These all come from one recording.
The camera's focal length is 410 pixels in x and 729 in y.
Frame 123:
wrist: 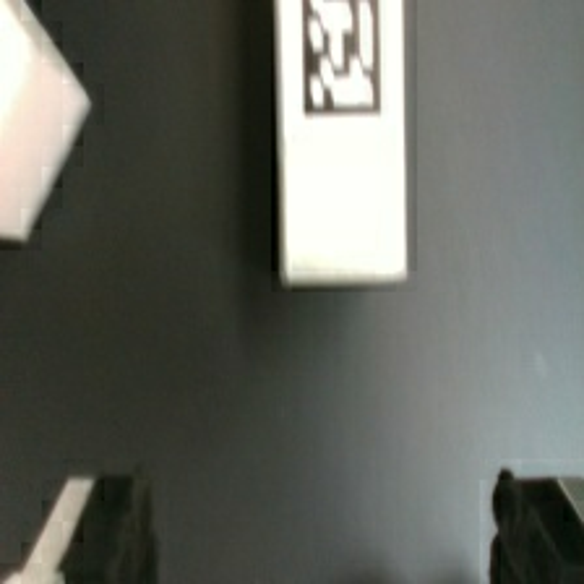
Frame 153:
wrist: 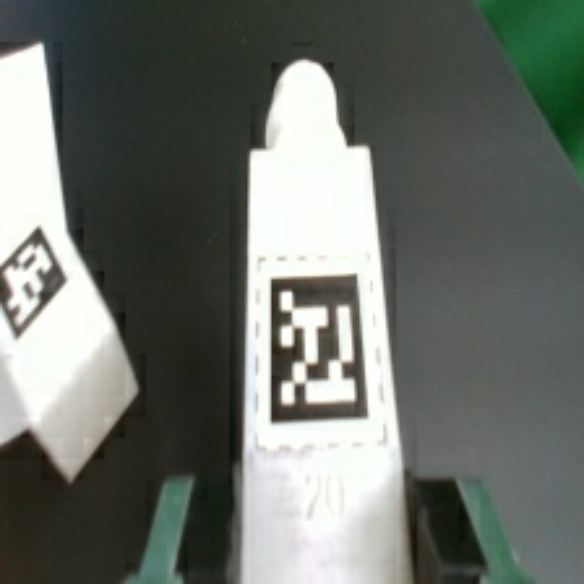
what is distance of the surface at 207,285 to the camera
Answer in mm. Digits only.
183

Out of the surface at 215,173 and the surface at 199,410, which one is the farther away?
surface at 215,173

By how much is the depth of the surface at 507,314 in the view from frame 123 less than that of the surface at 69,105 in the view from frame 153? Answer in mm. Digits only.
77

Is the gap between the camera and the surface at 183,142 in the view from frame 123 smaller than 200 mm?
yes

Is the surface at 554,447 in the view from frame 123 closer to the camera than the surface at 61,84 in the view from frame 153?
yes

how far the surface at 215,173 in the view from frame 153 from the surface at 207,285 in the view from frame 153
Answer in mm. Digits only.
38

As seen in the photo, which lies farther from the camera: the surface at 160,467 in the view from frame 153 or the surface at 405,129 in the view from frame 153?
surface at 405,129 in the view from frame 153

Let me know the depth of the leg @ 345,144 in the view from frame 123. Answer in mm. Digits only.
102

